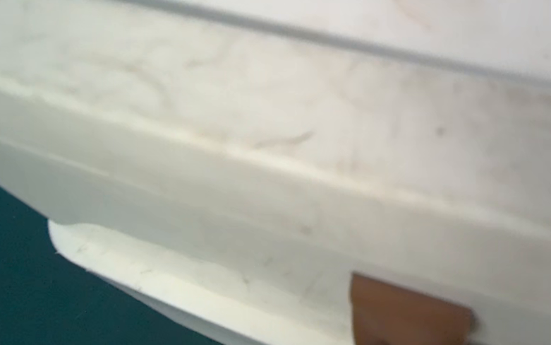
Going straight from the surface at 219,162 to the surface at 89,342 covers thirty centimetres.
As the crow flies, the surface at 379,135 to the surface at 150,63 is three centimetres.
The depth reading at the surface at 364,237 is seven centimetres.
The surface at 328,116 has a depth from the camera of six centimetres.
